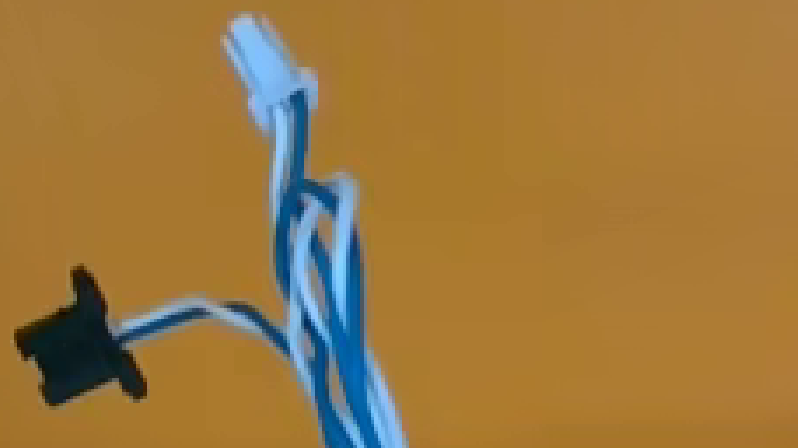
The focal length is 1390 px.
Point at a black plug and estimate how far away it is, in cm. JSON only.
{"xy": [82, 348], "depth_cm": 24.9}
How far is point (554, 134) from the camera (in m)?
0.241
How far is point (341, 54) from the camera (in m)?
0.235
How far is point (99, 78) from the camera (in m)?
0.234
